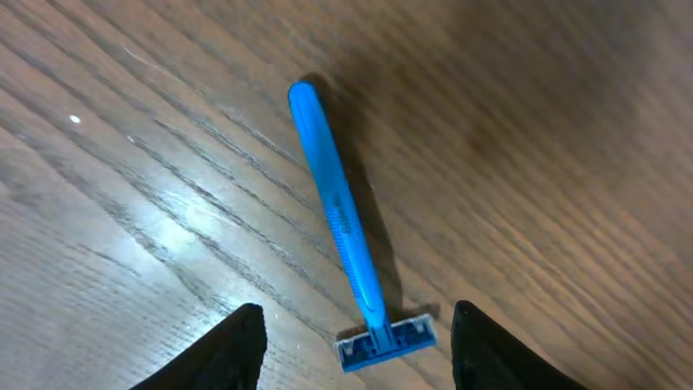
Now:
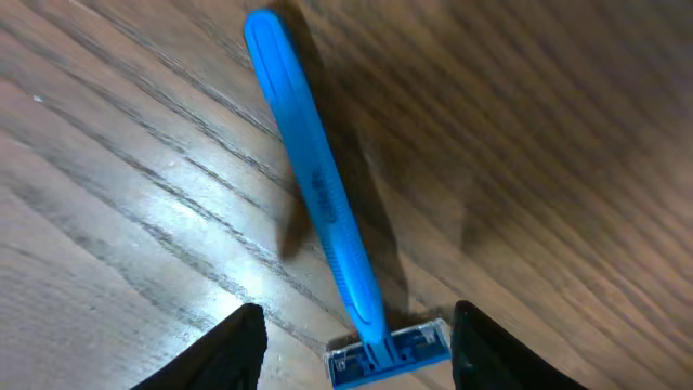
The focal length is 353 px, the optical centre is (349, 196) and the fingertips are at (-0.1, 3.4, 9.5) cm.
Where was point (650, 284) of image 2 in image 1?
[592, 287]
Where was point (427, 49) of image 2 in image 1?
[416, 107]
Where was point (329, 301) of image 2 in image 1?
[341, 299]
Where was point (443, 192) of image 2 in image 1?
[429, 212]
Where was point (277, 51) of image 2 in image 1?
[313, 113]
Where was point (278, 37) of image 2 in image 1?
[313, 102]
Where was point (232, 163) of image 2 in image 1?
[270, 188]
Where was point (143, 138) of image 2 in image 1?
[204, 167]
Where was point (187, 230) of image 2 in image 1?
[232, 239]
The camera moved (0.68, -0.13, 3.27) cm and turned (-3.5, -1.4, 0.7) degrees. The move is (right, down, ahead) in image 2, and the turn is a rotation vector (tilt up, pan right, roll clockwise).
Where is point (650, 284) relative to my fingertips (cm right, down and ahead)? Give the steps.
Same point in image 1: (592, 287)
Lens distortion: small
Without the rotation = (592, 287) rotated by (3.5, 1.4, -0.7) degrees = (602, 263)
Shift in x = 602 - 650 = -48 px
Pixels from centre = 602 - 349 = 253 px
Depth = (focal length × move right - pixels from centre × move ahead) / shift = (353 × 0.68 - 253 × 3.27) / (-48) = (240.04 - 827.31) / (-48) = -587.27 / (-48) = 12.2 cm
Right of the camera ≈ 10.6 cm
Down from the camera ≈ 3.1 cm
From the fingertips = (right, down, depth) - fingertips = (10.6, 3.1, 12.2) - (-0.1, 3.4, 9.5) = (10.7, -0.3, 2.7) cm
Between the fingers? no
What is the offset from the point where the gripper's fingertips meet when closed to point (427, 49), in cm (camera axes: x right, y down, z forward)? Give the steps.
Same point in image 1: (416, 107)
Lens distortion: small
Without the rotation = (416, 107) rotated by (3.5, 1.4, -0.7) degrees = (425, 82)
Shift in y = 82 - 49 = 33 px
Pixels from centre = 82 - 196 = -114 px
Depth = (focal length × move down - pixels from centre × move ahead) / shift = (353 × (-0.13) - (-114) × 3.27) / 33 = (-45.89 - (-372.78)) / 33 = 326.89 / 33 = 9.9 cm
Right of the camera = (x - centre x) × depth / focal length = (427 - 349) × 9.9 / 353 = 2.2 cm
Down from the camera = (y - centre y) × depth / focal length = (49 - 196) × 9.9 / 353 = -4.1 cm
From the fingertips = (right, down, depth) - fingertips = (2.2, -4.1, 9.9) - (-0.1, 3.4, 9.5) = (2.3, -7.5, 0.4) cm
Between the fingers? no
